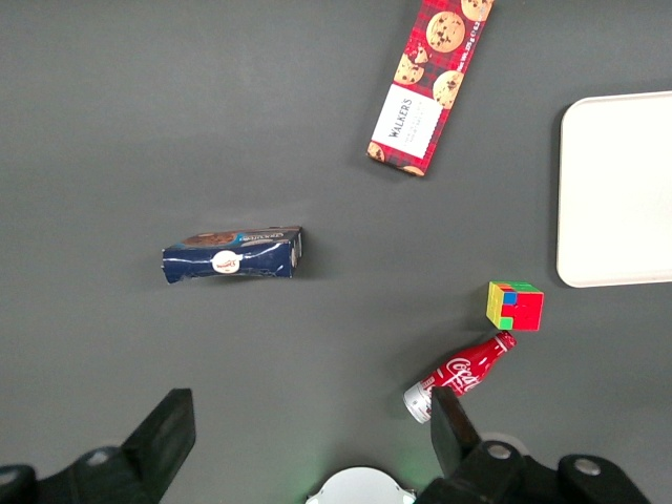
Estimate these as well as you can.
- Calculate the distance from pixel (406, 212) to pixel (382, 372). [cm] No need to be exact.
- 24 cm
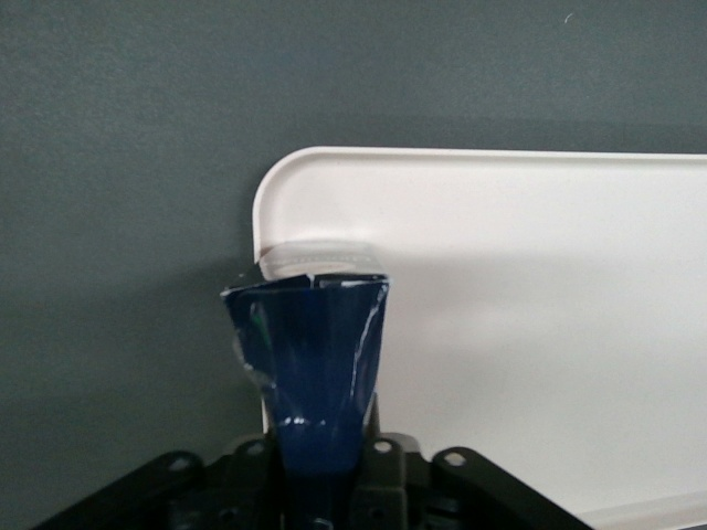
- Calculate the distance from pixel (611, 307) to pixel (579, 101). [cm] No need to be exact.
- 12 cm
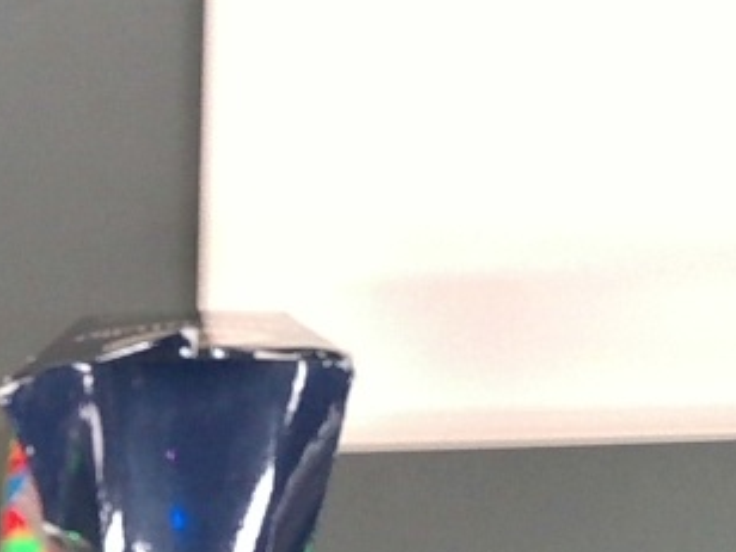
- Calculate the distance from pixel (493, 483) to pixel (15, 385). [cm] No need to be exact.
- 37 cm
